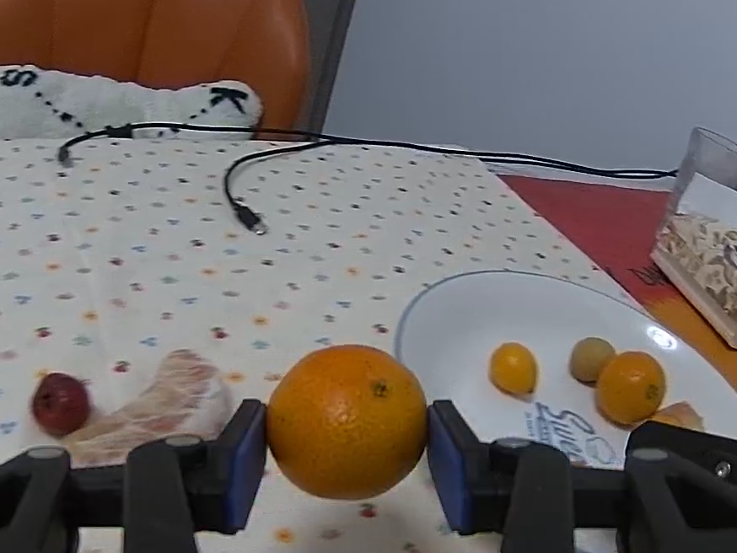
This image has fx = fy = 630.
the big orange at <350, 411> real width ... 1.5 inches
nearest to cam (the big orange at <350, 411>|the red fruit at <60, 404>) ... the big orange
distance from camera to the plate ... 12.8 inches
